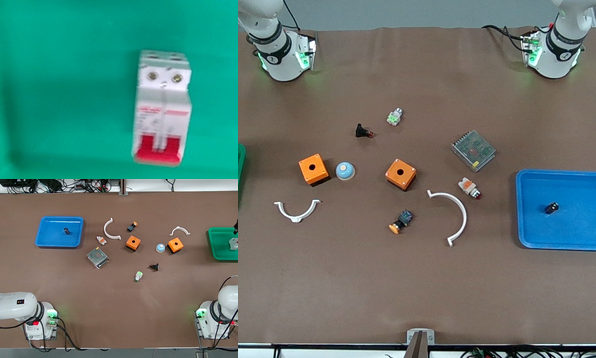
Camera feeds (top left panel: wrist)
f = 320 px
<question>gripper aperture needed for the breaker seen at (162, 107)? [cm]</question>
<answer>Around 3.8 centimetres across.</answer>
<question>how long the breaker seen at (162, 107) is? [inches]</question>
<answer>Somewhere around 3.5 inches.</answer>
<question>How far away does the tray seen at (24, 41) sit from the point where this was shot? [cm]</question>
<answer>Around 26.9 centimetres.</answer>
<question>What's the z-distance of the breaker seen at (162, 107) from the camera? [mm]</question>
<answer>Depth: 214 millimetres.</answer>
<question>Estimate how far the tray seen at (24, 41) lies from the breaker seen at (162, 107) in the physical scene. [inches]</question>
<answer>5.3 inches or so.</answer>
